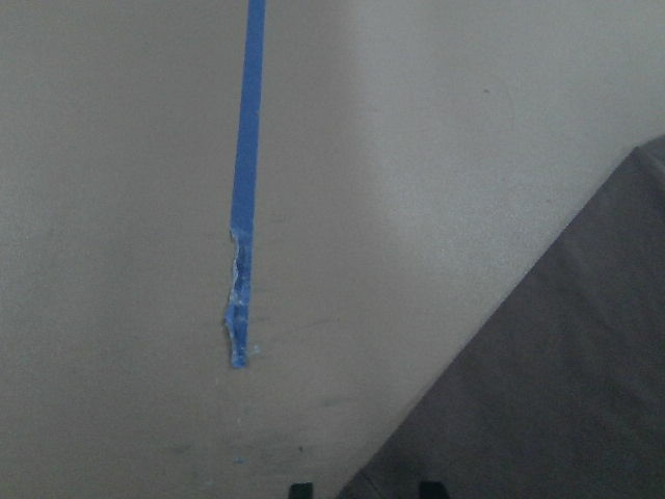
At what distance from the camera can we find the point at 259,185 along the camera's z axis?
218 mm

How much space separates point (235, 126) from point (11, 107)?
113 mm

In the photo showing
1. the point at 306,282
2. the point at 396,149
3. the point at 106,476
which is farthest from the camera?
the point at 396,149

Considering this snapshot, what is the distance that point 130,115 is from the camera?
0.238 m

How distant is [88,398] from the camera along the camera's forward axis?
172 millimetres

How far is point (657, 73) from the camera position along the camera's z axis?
0.259 m

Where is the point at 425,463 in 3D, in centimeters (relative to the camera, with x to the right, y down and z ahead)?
(3.1, 7.1, 16.3)

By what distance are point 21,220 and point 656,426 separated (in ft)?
0.861

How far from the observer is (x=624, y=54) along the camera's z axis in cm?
26.6

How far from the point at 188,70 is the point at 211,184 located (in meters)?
0.077

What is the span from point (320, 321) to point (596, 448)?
106 mm

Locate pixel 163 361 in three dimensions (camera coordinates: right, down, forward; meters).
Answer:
(-0.063, 0.040, 0.179)

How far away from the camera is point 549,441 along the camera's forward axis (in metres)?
0.167

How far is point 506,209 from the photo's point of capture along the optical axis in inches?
8.42

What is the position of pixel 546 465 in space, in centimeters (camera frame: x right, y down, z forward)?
(7.2, 7.2, 16.3)

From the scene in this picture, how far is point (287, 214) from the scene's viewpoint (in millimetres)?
211

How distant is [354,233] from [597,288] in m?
0.101

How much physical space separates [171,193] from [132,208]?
0.018 metres

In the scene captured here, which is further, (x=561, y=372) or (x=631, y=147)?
(x=631, y=147)

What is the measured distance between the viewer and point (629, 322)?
0.189 meters

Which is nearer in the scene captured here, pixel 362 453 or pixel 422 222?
pixel 362 453

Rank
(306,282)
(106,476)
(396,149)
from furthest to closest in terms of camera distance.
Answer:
(396,149) > (306,282) > (106,476)

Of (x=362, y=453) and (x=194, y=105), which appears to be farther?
(x=194, y=105)
